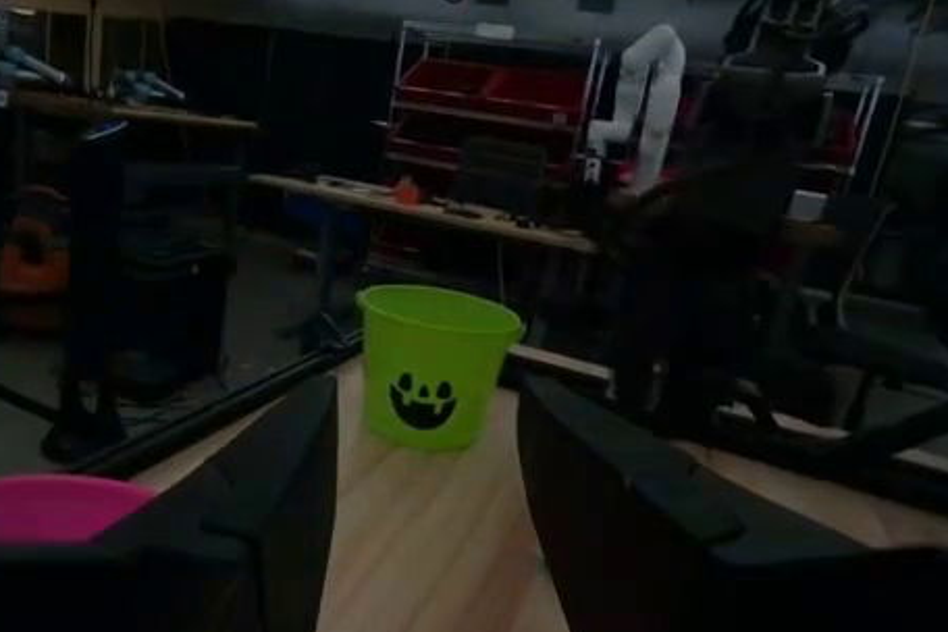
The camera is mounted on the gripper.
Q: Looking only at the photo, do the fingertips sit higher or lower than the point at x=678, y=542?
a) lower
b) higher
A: b)
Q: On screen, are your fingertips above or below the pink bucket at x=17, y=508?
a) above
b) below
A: a)
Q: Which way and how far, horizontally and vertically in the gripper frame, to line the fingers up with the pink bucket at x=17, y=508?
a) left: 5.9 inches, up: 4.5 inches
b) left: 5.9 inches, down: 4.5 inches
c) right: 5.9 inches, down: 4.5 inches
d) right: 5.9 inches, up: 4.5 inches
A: b)
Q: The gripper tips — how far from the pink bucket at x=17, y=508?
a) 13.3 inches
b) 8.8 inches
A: b)
